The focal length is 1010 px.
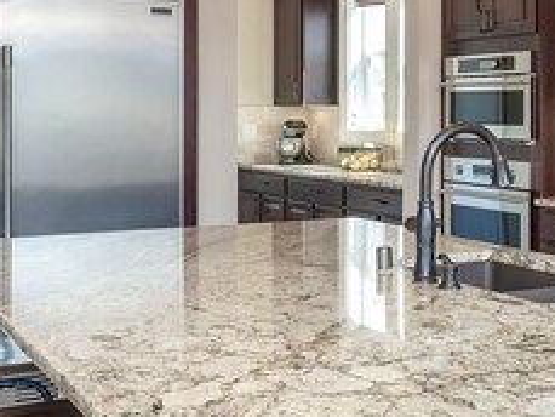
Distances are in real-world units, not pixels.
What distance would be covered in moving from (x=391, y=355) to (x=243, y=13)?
21.3 feet

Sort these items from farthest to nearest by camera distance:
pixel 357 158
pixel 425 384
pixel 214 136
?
pixel 357 158, pixel 214 136, pixel 425 384

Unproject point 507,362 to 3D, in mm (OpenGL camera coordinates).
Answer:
(344, -230, -1491)

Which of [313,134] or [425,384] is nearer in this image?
[425,384]

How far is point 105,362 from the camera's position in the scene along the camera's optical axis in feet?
5.29

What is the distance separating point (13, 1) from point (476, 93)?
7.00 feet

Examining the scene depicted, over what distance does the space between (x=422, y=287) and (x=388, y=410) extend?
3.18ft

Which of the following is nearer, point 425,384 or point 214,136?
point 425,384

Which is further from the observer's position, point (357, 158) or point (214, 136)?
point (357, 158)

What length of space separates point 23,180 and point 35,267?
1.95 metres

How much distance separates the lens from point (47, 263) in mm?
2728

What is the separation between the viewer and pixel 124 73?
15.3 feet

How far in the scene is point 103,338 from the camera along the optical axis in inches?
70.7

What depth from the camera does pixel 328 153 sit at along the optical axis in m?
7.65

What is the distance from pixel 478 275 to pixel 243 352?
1176 mm

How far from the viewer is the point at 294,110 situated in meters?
8.00

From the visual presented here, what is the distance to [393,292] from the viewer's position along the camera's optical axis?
2.16 metres

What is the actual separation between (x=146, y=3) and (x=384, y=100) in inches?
101

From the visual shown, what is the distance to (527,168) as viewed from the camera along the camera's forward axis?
14.9 ft

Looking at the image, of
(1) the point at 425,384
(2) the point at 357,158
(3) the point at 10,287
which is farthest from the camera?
(2) the point at 357,158

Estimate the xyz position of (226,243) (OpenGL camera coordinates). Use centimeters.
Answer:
(-14, -10, -303)

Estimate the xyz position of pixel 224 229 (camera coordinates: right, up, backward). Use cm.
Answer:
(-17, -7, -343)

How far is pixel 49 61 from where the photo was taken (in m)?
4.56
